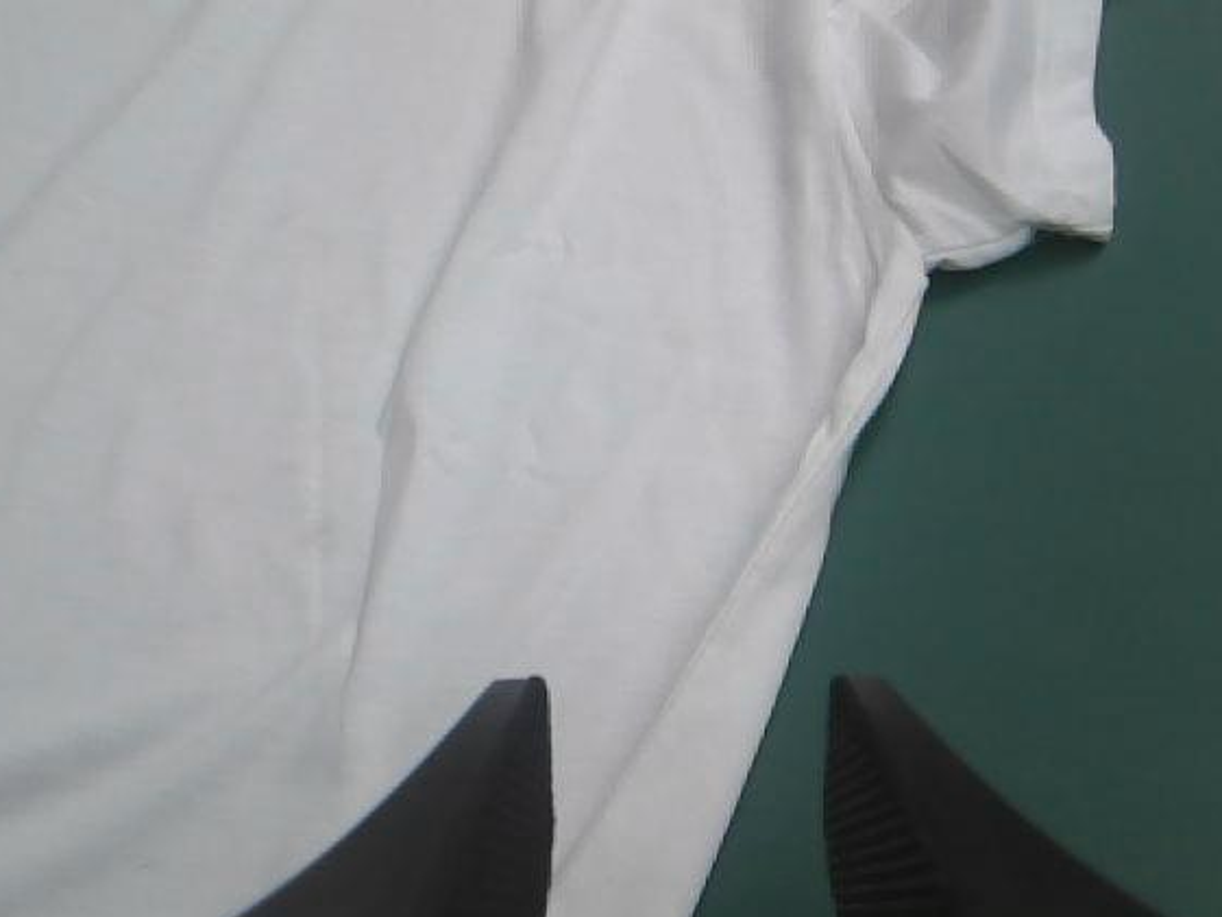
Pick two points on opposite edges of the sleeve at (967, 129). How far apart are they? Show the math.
True span: about 7.7 cm
Opposite edges: (859, 137), (1095, 120)
Span in pixels = sqrt((1095 - 859)^2 + (137 - 120)^2) = 237 px
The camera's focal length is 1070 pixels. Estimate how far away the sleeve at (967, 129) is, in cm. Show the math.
Distance from the camera = focal length * true span / span in pixels = 1070 * 7.7 / 237 = 34.8 cm
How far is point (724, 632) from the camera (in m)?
0.284
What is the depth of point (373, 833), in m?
0.086
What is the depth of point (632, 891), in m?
0.254
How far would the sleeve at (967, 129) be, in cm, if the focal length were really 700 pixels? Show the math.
Distance from the camera = focal length * true span / span in pixels = 700 * 7.7 / 237 = 22.7 cm
